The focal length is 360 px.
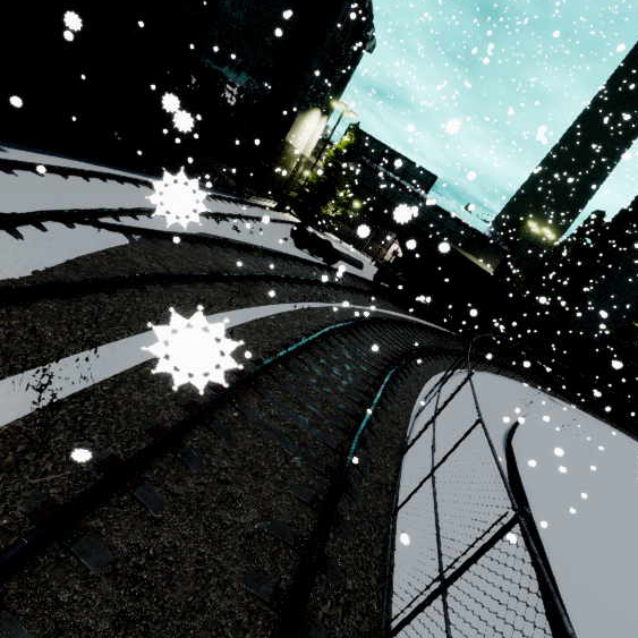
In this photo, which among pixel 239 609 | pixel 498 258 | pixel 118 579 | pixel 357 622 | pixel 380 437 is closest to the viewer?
pixel 118 579

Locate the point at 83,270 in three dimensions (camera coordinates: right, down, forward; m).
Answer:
(-4.22, -0.87, 6.36)

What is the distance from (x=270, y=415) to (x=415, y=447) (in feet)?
12.3

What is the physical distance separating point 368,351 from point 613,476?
11.6 metres

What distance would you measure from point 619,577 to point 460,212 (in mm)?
38949

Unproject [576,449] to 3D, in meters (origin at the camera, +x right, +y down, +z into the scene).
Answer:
(10.40, 5.28, 14.99)

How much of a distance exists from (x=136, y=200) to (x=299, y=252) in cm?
987

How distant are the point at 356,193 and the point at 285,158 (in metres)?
9.17

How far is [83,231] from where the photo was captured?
7432 millimetres

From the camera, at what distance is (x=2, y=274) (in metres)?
5.09

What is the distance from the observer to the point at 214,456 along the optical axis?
445 centimetres

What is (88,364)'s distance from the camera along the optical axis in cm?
476

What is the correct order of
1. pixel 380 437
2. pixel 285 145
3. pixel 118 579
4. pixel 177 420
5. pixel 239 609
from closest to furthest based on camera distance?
pixel 118 579 < pixel 239 609 < pixel 177 420 < pixel 380 437 < pixel 285 145

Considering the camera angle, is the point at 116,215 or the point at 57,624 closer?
the point at 57,624

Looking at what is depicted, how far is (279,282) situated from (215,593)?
973 centimetres

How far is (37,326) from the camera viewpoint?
4670 mm

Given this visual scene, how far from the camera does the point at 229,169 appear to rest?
77.2 ft

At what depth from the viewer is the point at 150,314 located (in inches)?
254

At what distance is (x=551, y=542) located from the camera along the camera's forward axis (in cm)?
723

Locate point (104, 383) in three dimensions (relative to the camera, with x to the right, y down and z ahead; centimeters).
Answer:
(-277, 83, 460)

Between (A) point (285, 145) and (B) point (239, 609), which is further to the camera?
(A) point (285, 145)

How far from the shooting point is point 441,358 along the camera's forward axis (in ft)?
52.7
